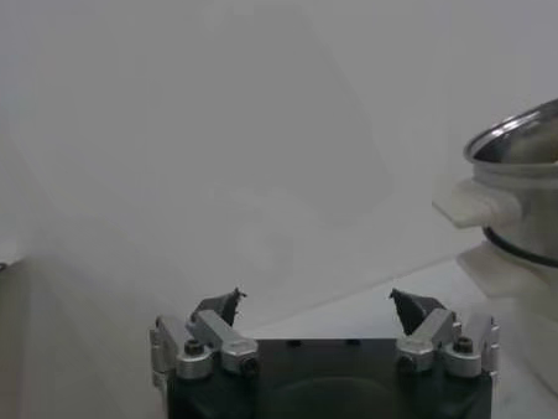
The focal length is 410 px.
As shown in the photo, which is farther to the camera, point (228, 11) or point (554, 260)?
point (228, 11)

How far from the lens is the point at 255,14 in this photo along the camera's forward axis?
577 mm

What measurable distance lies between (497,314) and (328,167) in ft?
1.003

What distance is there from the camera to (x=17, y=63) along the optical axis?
58.8 cm

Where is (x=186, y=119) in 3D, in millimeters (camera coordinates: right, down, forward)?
(-137, -133, 609)

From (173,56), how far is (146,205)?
0.738 ft

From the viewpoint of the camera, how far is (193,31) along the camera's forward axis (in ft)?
1.907

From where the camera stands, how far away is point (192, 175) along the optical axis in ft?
2.059

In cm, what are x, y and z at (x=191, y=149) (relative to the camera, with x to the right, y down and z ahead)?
(-13.2, -9.1, 61.9)

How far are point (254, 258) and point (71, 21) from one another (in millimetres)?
433

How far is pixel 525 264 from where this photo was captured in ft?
0.974

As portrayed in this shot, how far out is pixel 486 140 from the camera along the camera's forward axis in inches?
15.00

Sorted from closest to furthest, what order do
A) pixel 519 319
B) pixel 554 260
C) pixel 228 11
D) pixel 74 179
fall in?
pixel 554 260
pixel 519 319
pixel 228 11
pixel 74 179

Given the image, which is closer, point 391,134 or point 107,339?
point 391,134

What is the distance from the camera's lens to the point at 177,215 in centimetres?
64.1

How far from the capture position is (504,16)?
576mm

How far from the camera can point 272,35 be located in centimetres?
58.3

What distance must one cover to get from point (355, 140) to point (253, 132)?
15.7cm

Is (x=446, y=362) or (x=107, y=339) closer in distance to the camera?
(x=446, y=362)

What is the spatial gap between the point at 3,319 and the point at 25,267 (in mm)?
102

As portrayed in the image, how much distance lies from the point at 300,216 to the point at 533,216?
39.9 cm

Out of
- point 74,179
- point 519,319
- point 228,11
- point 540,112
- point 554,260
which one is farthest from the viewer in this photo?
point 74,179

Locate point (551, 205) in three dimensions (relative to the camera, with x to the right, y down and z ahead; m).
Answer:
(0.177, -0.003, 0.255)
